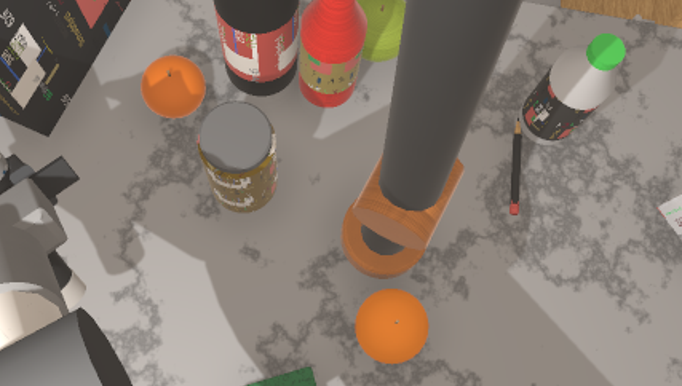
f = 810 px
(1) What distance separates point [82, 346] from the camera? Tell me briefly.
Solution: Point [82, 346] sits about 32.3cm away.
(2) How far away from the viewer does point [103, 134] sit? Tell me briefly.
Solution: Close to 82.5cm.
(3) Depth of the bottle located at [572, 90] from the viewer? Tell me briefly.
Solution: Approximately 72.5cm.
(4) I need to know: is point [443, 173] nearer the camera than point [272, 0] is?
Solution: Yes.
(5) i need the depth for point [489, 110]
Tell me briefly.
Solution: It's 85.8cm away.
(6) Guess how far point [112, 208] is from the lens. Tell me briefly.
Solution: Roughly 80.7cm.
